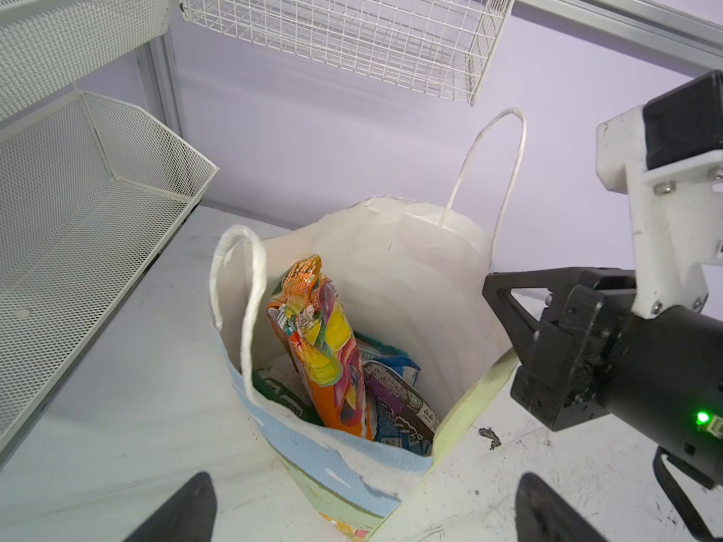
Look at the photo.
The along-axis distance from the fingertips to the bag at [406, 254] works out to 24.0 centimetres.
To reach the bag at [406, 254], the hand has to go right.
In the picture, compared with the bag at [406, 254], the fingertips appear lower.
